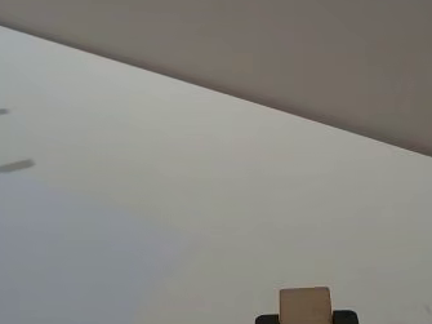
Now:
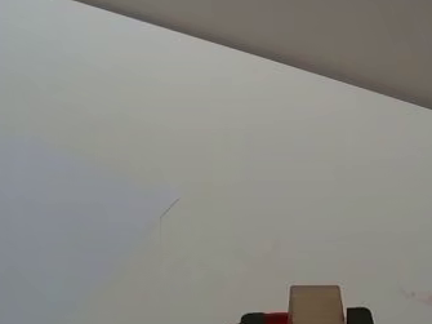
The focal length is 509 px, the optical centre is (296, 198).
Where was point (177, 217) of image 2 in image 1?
[196, 258]
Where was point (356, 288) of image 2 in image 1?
hidden
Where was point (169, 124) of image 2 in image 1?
[188, 173]
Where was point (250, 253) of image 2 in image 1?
[260, 290]
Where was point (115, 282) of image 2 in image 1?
[143, 316]
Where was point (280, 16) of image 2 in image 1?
[287, 71]
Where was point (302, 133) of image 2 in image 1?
[307, 179]
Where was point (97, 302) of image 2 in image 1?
out of view
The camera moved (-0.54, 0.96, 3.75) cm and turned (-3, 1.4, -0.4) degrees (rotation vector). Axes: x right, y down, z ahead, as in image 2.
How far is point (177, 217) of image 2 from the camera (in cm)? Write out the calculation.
Same point in image 1: (196, 258)
Lens distortion: small
Without the rotation = (196, 258) rotated by (3, -1.4, 0.4) degrees = (183, 231)
Disparity in y = 231 - 217 = 14 px
Pixels from centre = 231 - 198 = 33 px
Depth = (focal length * move down - pixels from centre * move ahead) / disparity = (509 * 0.96 - 33 * 3.75) / 14 = (488.64 - 123.75) / 14 = 364.89 / 14 = 26.1 cm
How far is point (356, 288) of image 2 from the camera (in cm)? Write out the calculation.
Same point in image 1: hidden, so can't triangulate
Depth by eye ~ 24.0 cm
